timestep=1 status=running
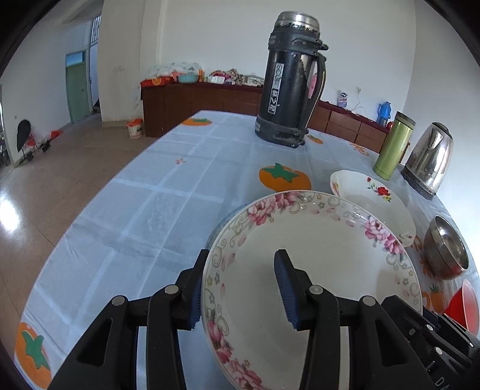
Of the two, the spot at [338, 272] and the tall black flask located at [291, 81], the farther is the tall black flask located at [291, 81].
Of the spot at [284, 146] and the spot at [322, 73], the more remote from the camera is the spot at [284, 146].
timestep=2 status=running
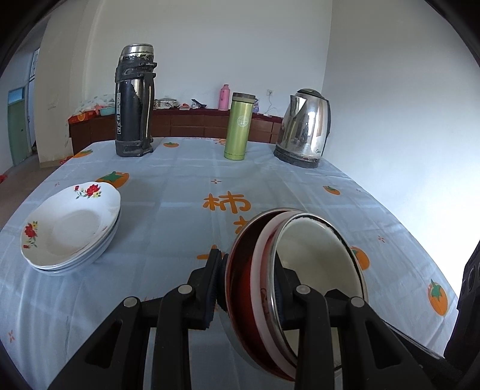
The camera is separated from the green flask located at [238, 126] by 45 cm.
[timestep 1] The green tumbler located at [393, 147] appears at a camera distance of 33 cm.
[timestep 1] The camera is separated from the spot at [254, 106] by 184 cm.
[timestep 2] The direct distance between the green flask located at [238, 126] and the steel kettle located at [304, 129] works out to 21 cm.
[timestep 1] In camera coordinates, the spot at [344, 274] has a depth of 13 cm.
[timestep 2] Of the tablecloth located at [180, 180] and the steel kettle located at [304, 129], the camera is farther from the steel kettle.
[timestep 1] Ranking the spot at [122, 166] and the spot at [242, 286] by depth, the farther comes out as the spot at [122, 166].
